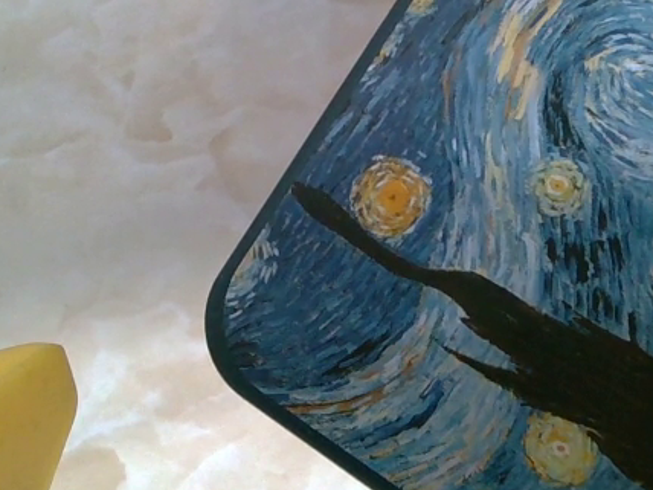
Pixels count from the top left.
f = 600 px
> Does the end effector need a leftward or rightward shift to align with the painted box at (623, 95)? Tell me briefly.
Right, judging by the image.
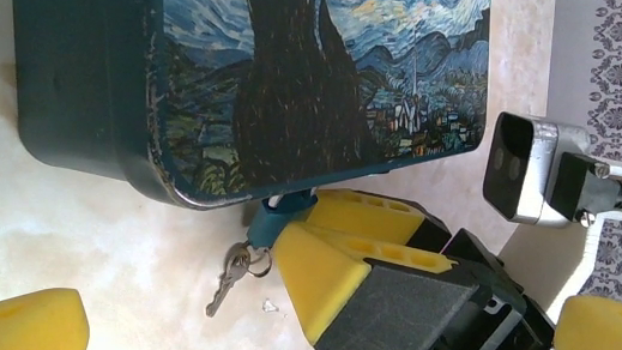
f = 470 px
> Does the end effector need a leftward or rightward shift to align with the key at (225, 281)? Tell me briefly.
Left, judging by the image.
